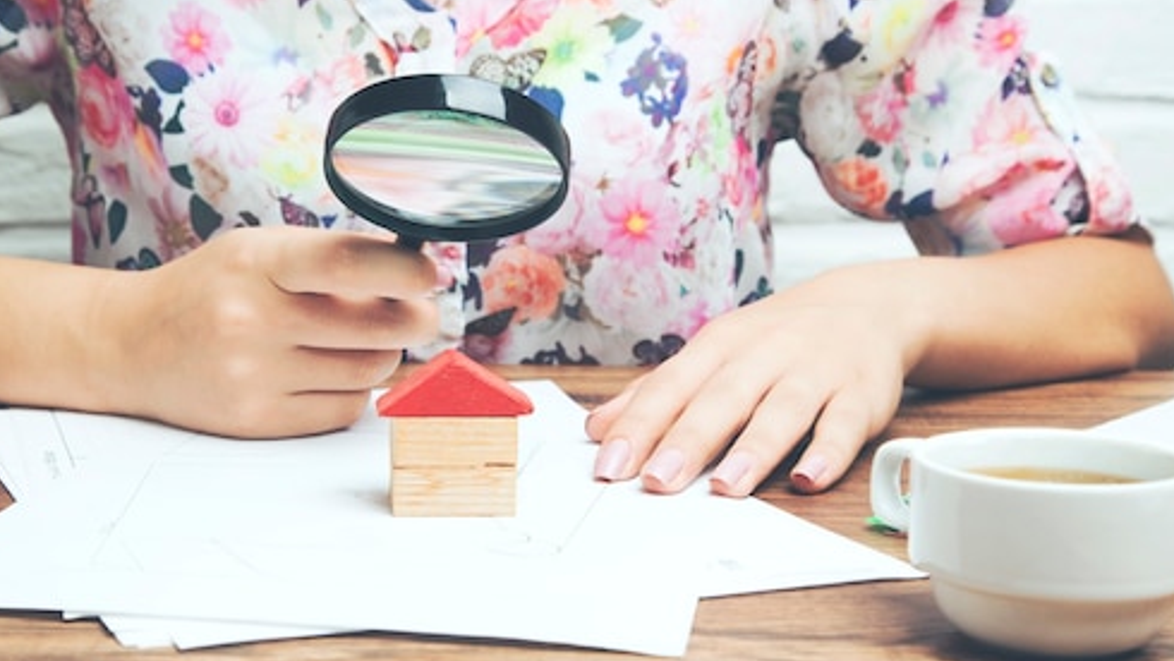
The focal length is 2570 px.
Question: distance from camera to the surface at (212, 631) in mm? Just the number.
Answer: 896

Question: distance from camera to the wooden house block in mm? Just the number.
Answer: 1033

Question: distance from camera to the magnifying glass in mm? Just the number.
Answer: 1000

Question: distance from camera to the surface at (269, 374) in mm? Just the number.
Answer: 1146

Question: distance from camera to the surface at (516, 142) in mm? Just the number.
Answer: 982

Question: distance from camera to the surface at (710, 365) in mm? Just the number.
Answer: 1149

Question: Could you work out the distance between the wooden house block seen at (454, 441) and the magnifying glass seen at (446, 159) in mm? Just the number.
Answer: 116

